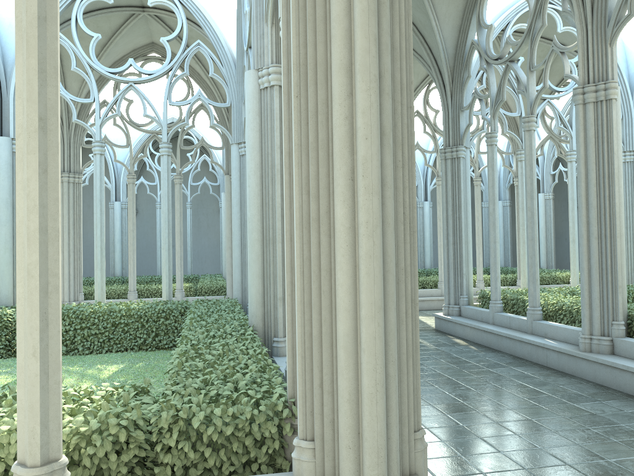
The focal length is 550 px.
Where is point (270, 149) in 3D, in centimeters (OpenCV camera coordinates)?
(-56, -106, 663)

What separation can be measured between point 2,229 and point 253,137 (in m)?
6.23

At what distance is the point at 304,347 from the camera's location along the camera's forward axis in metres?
2.98

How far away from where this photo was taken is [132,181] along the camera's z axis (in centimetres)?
1533

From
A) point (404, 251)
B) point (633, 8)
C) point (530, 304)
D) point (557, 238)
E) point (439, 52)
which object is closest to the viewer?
point (404, 251)

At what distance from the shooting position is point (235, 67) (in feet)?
37.6

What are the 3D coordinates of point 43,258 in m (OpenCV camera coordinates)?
(-1.35, 0.10, 2.72)

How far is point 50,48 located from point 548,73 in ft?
27.1

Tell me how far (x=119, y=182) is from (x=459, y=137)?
53.4 feet

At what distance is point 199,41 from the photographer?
11200 mm

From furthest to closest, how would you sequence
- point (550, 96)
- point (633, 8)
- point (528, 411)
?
point (550, 96) > point (633, 8) > point (528, 411)

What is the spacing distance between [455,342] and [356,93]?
8.72m

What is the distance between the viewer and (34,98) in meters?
2.71

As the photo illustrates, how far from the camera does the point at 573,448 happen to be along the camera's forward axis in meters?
4.96

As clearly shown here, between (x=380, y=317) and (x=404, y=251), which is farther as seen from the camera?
(x=404, y=251)

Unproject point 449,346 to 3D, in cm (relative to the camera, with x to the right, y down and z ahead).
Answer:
(248, 203, 1030)

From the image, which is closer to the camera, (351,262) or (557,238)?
(351,262)

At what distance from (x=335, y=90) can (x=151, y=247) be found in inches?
1029

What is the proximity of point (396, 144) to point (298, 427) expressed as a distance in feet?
5.41

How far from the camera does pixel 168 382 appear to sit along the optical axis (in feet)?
13.3

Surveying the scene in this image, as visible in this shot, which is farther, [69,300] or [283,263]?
[69,300]

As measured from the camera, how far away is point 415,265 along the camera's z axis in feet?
10.2

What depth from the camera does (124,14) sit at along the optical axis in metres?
13.5
